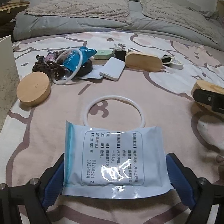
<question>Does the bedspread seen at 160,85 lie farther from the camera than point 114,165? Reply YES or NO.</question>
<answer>YES</answer>
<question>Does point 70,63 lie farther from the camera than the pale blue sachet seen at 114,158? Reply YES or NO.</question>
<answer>YES</answer>
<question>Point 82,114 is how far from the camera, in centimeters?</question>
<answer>roughly 17.4 centimeters</answer>
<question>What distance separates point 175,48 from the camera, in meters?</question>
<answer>roughly 0.441 meters</answer>
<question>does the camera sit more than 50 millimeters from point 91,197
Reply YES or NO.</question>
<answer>YES</answer>
